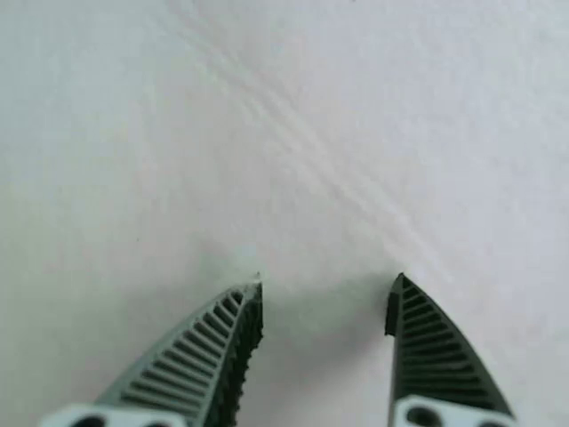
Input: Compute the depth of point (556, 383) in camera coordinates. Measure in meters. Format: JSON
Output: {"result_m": 0.128}
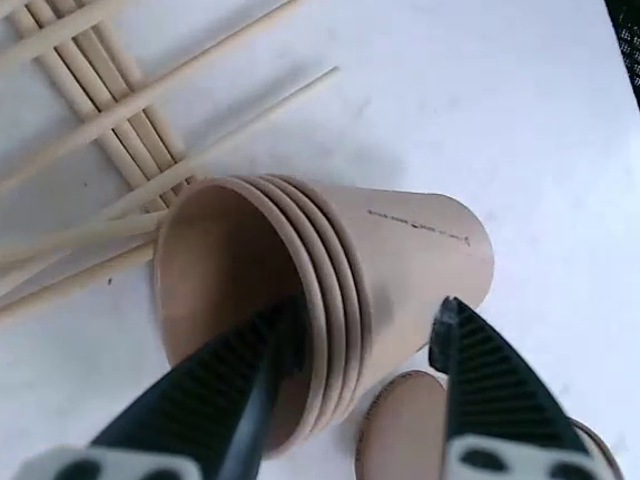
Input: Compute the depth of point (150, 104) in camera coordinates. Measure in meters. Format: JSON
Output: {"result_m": 0.178}
